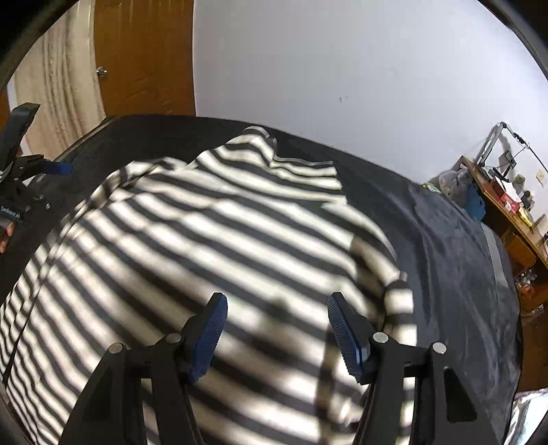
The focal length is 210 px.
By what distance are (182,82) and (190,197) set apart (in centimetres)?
166.4

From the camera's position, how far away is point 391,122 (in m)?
1.066

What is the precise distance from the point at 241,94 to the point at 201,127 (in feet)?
4.181

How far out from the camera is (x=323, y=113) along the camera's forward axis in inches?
48.70

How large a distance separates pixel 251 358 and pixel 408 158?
1562mm

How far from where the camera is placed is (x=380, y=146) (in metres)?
1.239

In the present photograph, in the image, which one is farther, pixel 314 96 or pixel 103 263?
pixel 314 96

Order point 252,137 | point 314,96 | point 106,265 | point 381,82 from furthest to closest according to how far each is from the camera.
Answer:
point 314,96 > point 381,82 > point 252,137 > point 106,265

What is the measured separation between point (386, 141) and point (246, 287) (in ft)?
4.795

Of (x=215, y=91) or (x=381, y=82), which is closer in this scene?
(x=381, y=82)

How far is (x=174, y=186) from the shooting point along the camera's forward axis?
0.794 ft

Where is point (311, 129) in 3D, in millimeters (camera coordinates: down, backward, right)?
(-818, -1367, 252)

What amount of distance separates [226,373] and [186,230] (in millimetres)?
144

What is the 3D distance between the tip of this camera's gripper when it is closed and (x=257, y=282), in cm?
5.7

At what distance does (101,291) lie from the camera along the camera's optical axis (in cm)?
15.2

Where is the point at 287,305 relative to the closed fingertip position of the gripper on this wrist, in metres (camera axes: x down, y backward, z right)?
(0.017, -0.045, 0.008)

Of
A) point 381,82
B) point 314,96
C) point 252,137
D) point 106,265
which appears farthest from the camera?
point 314,96

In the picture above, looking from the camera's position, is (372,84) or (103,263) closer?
(103,263)

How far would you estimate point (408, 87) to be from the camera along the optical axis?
2.735 ft

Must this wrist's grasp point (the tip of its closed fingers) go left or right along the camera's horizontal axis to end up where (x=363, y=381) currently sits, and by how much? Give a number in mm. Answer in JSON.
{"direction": "right", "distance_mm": 32}

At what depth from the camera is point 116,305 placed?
15.0 cm

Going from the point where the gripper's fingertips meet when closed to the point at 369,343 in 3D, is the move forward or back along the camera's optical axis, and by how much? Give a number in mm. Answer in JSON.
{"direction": "back", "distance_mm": 57}

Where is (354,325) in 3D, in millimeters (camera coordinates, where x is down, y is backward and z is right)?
(36, -84, 34)

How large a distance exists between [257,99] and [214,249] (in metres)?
1.551

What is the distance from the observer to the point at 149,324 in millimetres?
147

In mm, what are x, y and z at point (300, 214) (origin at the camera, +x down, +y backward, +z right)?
(-30, -233, 27)

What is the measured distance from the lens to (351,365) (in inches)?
2.82
